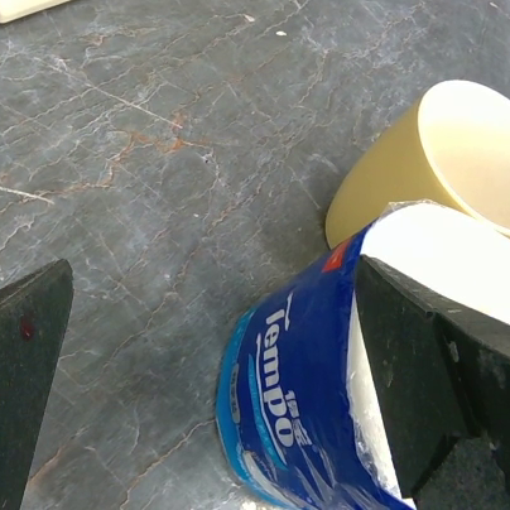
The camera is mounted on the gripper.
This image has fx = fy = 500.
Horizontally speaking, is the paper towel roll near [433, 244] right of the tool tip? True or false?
True.

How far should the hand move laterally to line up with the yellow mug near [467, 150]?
Right 13.5 cm.

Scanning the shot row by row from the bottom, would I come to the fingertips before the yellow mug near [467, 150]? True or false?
True.

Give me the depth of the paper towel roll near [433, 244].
17.1 cm.

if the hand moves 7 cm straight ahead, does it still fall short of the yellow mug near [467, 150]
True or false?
True.

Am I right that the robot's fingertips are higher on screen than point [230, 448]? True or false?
True.

